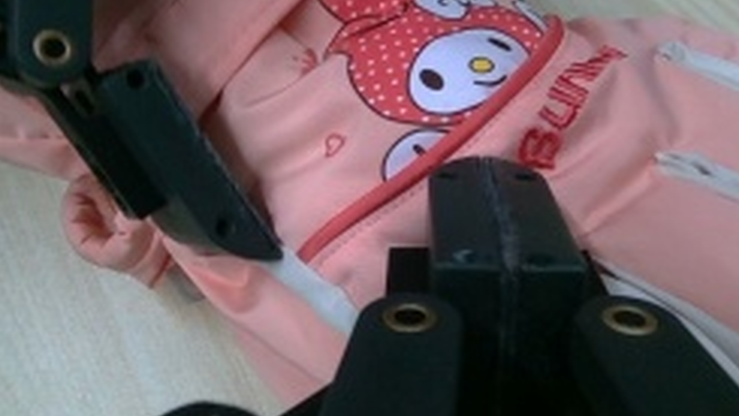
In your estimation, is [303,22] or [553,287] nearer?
[553,287]

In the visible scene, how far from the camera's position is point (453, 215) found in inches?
3.15

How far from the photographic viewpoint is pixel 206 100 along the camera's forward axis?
0.099 m

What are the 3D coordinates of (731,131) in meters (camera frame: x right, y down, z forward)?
(0.052, -0.011, 0.091)

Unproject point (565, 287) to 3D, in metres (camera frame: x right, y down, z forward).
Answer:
(0.022, 0.009, 0.071)

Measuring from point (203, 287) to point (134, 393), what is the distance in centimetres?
6.2

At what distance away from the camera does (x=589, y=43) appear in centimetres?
10.3

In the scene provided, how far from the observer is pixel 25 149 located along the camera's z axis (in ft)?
0.449

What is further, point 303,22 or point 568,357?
point 303,22

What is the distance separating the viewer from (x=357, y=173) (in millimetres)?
92

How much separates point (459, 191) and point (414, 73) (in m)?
0.034

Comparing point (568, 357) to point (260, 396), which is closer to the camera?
point (568, 357)

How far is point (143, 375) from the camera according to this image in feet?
0.535

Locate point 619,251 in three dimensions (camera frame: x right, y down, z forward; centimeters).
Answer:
(3.5, 0.6, 8.9)

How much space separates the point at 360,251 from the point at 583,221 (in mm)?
31

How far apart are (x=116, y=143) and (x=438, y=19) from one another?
6.2 centimetres

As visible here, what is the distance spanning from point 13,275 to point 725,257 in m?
0.169

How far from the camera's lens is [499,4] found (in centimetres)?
12.4

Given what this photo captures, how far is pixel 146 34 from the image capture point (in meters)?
0.099

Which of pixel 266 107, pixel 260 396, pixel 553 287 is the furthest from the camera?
pixel 260 396

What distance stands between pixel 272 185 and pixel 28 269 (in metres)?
0.113

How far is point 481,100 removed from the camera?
0.095 metres

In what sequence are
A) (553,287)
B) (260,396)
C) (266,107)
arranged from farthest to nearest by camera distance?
(260,396) > (266,107) > (553,287)
